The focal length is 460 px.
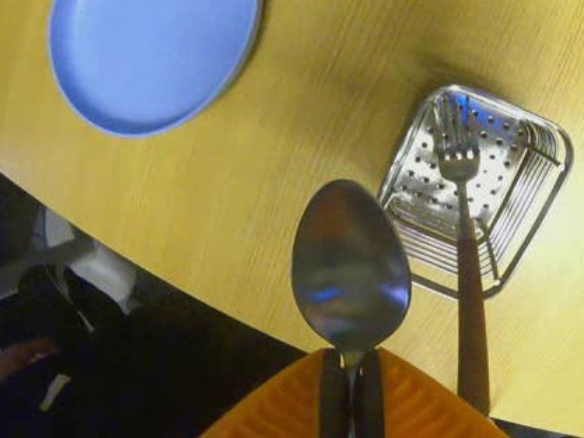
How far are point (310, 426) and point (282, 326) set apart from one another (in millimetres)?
258

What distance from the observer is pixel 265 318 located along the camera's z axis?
1.174 ft

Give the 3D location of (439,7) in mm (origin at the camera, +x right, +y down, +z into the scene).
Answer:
(90, -152, 249)

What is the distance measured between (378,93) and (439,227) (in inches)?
4.24

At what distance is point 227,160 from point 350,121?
0.10 meters

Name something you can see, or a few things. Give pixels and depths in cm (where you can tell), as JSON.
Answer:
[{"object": "wire cutlery holder", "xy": [534, 196]}, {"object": "metal spoon", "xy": [350, 265]}, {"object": "blue plate", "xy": [154, 16], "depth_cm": 32.0}, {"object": "fork", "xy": [462, 219]}]

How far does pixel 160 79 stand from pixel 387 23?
0.18m

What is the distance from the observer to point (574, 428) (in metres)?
0.29

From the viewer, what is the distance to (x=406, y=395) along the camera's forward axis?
0.11 meters

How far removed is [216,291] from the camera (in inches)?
14.49

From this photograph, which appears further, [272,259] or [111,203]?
[111,203]

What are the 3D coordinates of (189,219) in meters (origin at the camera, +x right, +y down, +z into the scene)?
(-0.081, 0.001, 0.359)

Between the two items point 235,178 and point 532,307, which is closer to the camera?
point 532,307

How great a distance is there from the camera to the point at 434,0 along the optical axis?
249 millimetres

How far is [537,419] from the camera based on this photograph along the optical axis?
0.29 m

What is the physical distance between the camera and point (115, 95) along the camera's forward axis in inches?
13.74

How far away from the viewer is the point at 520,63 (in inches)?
9.45

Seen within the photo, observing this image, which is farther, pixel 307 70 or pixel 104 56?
pixel 104 56
